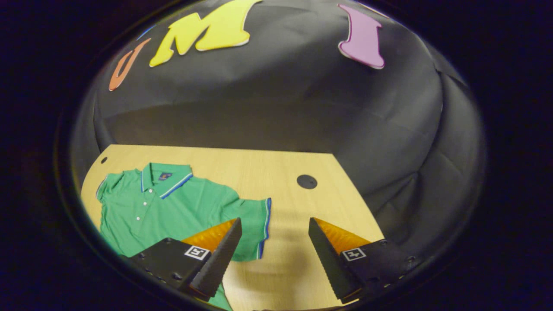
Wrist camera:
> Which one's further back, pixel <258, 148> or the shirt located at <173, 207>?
The more distant is pixel <258, 148>.
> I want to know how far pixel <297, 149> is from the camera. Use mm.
I'd estimate 422 mm.
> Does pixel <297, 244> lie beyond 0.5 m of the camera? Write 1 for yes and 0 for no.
0
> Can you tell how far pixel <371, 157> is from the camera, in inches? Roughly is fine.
16 in from the camera.
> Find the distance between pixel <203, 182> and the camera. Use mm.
I'd say 282 mm.
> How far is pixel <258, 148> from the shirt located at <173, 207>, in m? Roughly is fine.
Approximately 0.30 m.
